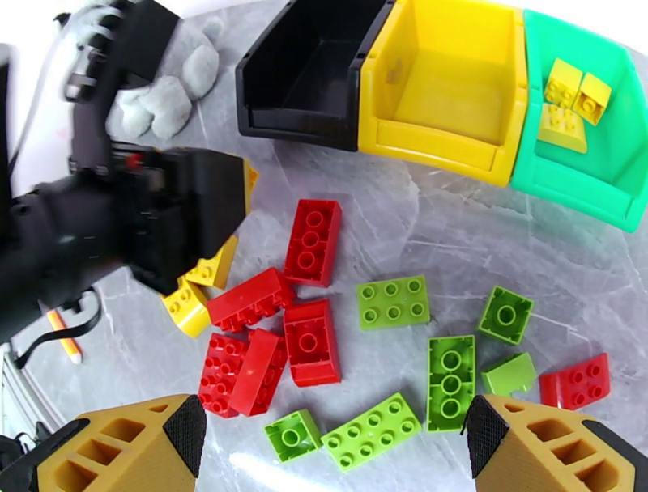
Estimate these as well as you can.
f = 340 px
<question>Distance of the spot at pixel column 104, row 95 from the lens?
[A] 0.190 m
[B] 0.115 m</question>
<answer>[B]</answer>
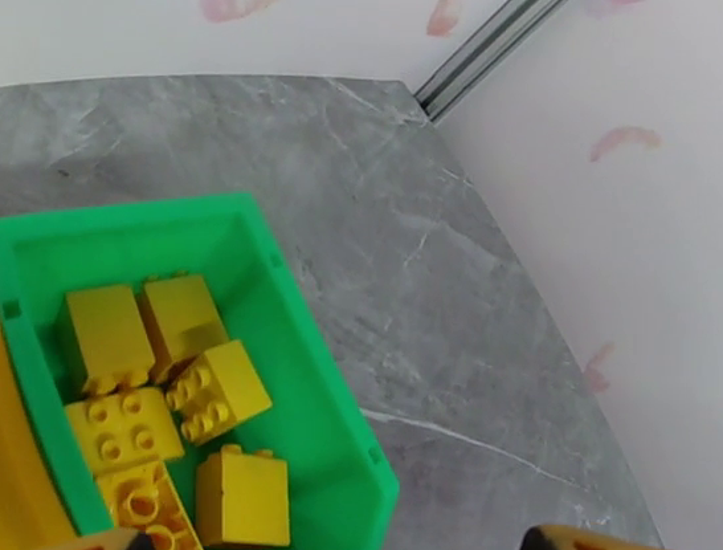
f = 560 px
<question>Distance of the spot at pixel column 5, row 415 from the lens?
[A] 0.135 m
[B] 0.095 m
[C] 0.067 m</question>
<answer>[A]</answer>
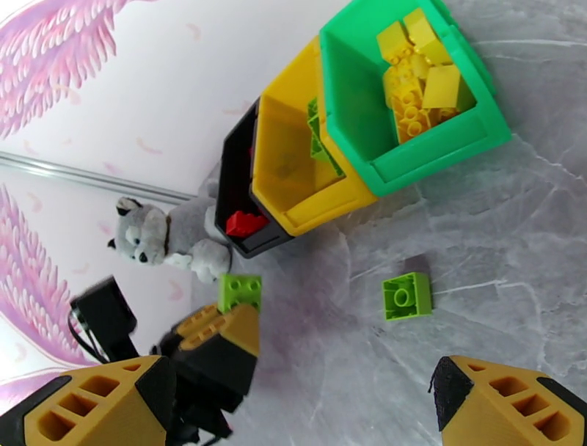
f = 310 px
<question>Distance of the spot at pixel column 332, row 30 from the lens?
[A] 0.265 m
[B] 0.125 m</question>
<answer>[A]</answer>
